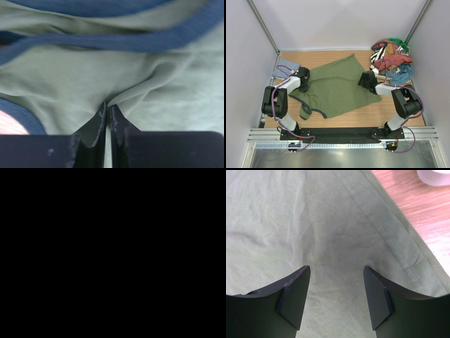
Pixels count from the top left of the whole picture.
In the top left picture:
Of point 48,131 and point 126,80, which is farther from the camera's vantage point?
point 48,131

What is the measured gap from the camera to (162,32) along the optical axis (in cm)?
13.0

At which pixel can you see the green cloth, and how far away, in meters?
[148,89], 0.146 meters

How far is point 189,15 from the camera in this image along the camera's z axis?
12.5 centimetres

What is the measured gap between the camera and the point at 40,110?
163 millimetres

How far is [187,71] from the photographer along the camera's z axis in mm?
143

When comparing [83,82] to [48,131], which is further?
[48,131]

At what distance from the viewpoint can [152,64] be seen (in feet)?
0.459

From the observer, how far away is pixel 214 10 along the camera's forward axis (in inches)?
4.72

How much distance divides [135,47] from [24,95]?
0.352ft

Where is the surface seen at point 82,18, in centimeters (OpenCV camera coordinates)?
(-2.2, -4.8, 12.8)

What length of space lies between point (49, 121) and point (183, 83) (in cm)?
12.8

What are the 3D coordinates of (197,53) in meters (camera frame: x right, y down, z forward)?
(0.067, -0.024, 0.135)

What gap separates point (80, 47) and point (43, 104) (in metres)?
0.066

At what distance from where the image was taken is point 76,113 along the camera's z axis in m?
0.160

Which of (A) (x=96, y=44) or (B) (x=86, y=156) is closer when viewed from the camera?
(B) (x=86, y=156)

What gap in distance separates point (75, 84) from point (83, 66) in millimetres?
18

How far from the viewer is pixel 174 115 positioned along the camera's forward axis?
0.159 m
